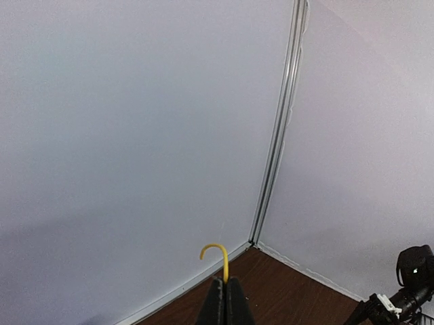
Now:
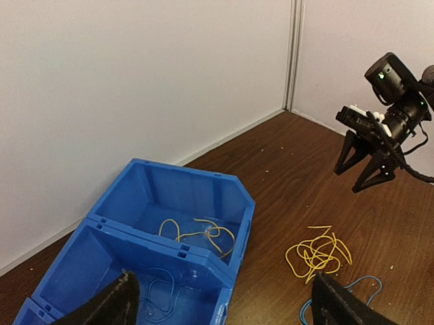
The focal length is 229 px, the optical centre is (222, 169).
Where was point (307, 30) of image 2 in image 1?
[284, 167]
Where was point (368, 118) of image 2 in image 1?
moved
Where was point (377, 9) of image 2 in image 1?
[359, 156]
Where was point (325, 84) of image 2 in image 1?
[295, 224]
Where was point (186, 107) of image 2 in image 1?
[154, 264]
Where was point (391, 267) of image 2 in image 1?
out of view
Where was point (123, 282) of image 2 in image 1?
on the gripper
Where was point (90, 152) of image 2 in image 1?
[57, 309]
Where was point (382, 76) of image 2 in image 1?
moved
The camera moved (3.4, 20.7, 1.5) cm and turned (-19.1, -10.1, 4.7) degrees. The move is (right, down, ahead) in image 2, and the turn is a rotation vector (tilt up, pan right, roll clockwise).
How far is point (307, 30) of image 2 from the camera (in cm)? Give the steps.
In image 1: (284, 167)
Lens distortion: too large to triangulate
Depth by eye ≈ 63.5 cm
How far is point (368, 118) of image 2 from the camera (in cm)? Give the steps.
In image 1: it moved, so can't triangulate
Depth by eye ≈ 26.7 cm
